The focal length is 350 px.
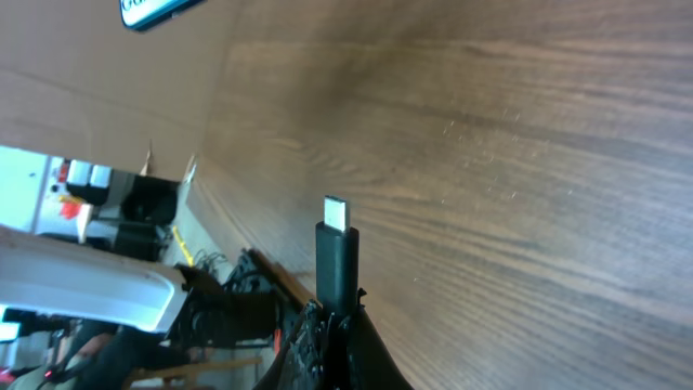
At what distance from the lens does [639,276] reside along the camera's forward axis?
0.23 m

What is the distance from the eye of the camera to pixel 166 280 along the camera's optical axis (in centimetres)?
36.9

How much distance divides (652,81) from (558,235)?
0.12m

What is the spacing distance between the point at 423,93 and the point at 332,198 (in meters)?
0.33

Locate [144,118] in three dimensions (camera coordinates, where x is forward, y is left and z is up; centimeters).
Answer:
(81.6, 46.5, 17.5)

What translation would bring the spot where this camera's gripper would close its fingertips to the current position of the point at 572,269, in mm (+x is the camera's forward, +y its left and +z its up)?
(164, -170, -21)

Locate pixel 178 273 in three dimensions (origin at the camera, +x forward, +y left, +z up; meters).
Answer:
(0.392, 0.185, -0.090)

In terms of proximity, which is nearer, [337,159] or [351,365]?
[351,365]

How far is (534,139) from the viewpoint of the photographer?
0.964 ft

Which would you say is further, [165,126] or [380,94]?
[165,126]

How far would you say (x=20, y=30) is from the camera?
66.1 centimetres

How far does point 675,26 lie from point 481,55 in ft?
0.46

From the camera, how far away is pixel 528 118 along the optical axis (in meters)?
0.30

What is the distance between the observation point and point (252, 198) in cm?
64.3

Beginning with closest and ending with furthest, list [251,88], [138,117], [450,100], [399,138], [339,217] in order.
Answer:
[339,217] → [450,100] → [399,138] → [251,88] → [138,117]

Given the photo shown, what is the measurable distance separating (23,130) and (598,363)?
3.179ft

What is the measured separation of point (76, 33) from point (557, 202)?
89.3cm

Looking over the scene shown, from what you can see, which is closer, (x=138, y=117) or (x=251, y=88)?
(x=251, y=88)

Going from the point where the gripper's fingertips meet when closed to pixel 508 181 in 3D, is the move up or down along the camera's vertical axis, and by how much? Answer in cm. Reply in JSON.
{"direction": "up", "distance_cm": 4.5}

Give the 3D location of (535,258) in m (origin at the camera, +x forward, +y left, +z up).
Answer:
(0.278, -0.153, -0.052)

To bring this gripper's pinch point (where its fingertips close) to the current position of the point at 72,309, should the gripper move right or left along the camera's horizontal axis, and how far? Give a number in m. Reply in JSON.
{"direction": "left", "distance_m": 0.250}

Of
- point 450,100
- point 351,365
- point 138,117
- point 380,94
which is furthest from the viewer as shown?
point 138,117

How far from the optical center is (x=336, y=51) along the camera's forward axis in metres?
0.53

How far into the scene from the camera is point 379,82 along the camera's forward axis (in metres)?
0.45

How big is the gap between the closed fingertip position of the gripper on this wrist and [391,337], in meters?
0.30

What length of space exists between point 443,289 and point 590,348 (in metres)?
0.12

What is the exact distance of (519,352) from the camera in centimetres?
27.6
